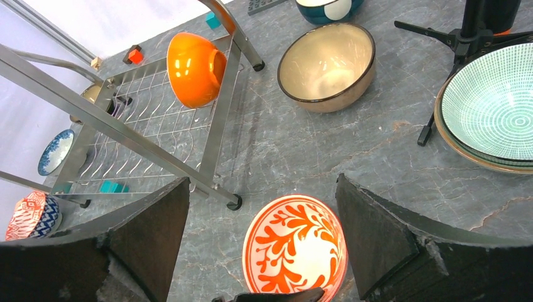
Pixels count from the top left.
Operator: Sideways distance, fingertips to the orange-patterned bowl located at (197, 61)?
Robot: 96 millimetres left
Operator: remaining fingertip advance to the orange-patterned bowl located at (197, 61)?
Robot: ~262 millimetres
